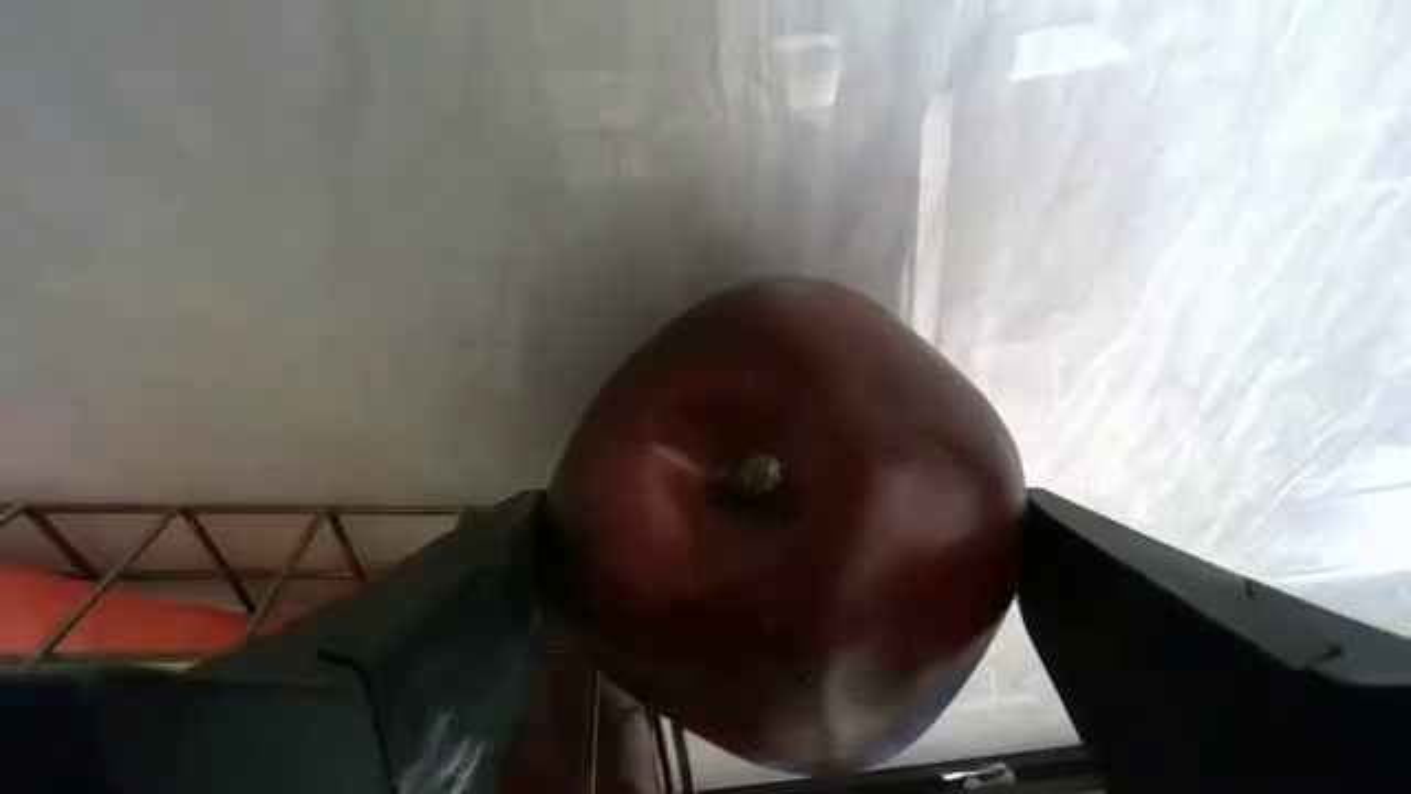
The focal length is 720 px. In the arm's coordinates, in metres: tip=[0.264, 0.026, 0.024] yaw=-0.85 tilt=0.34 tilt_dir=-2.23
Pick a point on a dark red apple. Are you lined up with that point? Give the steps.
Dark red apple: at (770, 420)
Spot straight below the gripper: (784, 527)
Gap right in the image ≈ -0.005 m
Gap up in the image ≈ 0.028 m
Image right, in the arm's axes = (cos(yaw), sin(yaw)) = (cos(-0.85), sin(-0.85)) = (0.660, -0.751)
Image up, in the arm's axes = (-sin(yaw), cos(yaw)) = (0.751, 0.660)
Move = gap right × image right + gap up × image up = -0.005 × (0.660, -0.751) + 0.028 × (0.751, 0.660) = (0.018, 0.022) m
Goal = tip + move = (0.264, 0.026) + (0.018, 0.022) = (0.282, 0.048) m
Length of the move = √(0.018² + 0.022²) = 0.028 m
Lined up (within 0.02 m)? 0.028 ≥ 0.02, so no
